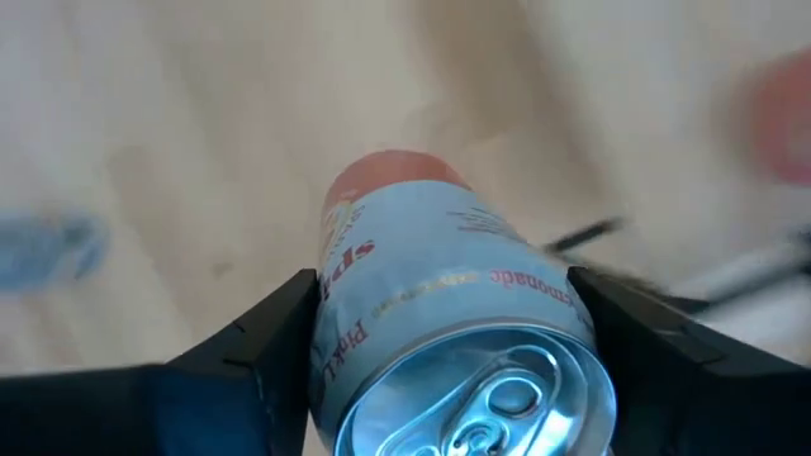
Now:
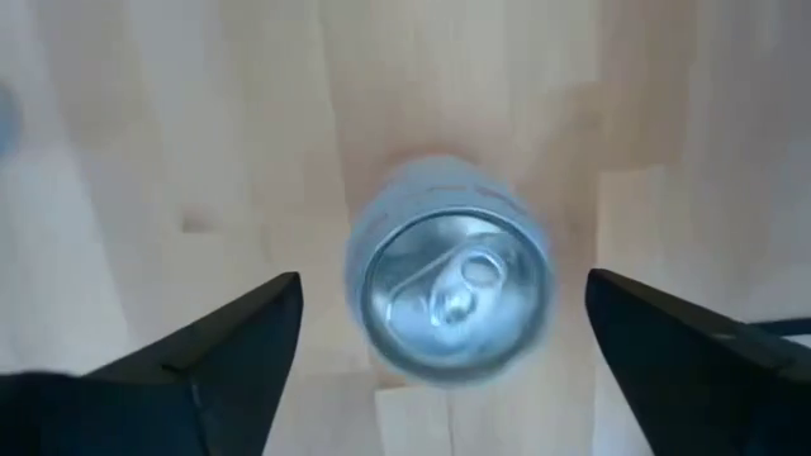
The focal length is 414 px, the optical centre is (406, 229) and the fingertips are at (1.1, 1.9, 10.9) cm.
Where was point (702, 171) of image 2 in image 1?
[532, 128]
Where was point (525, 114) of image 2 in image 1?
[401, 132]
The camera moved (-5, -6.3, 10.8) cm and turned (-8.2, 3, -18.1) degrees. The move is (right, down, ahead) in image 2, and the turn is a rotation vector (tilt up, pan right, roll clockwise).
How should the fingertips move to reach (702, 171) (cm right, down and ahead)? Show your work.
Match in image 1: (532, 128)
Lens distortion: small
Without the rotation = (532, 128) rotated by (8.2, -3, 18.1) degrees = (548, 109)
Shift in x = 548 - 702 = -154 px
Pixels from centre = 548 - 406 = 142 px
Depth = (focal length * move right - pixels from centre * move ahead) / shift = (414 * (-5) - 142 * 10.8) / (-154) = (-2070 - 1533.6) / (-154) = -3603.6 / (-154) = 23.4 cm
Right of the camera: about 17.0 cm
Down from the camera: about -3.3 cm
From the fingertips = (right, down, depth) - fingertips = (17.0, -3.3, 23.4) - (1.1, 1.9, 10.9) = (15.9, -5.2, 12.5) cm
Between the fingers? no
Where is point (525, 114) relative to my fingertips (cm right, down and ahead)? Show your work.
Match in image 1: (401, 132)
Lens distortion: small
Without the rotation = (401, 132) rotated by (8.2, -3, 18.1) degrees = (420, 68)
Shift in x = 420 - 525 = -105 px
Pixels from centre = 420 - 406 = 14 px
Depth = (focal length * move right - pixels from centre * move ahead) / shift = (414 * (-5) - 14 * 10.8) / (-105) = (-2070 - 151.2) / (-105) = -2221.2 / (-105) = 21.2 cm
Right of the camera = (x - centre x) * depth / focal length = (525 - 406) * 21.2 / 414 = 6.1 cm
Down from the camera = (y - centre y) * depth / focal length = (114 - 229) * 21.2 / 414 = -5.9 cm
From the fingertips = (right, down, depth) - fingertips = (6.1, -5.9, 21.2) - (1.1, 1.9, 10.9) = (5.0, -7.8, 10.3) cm
Between the fingers? no
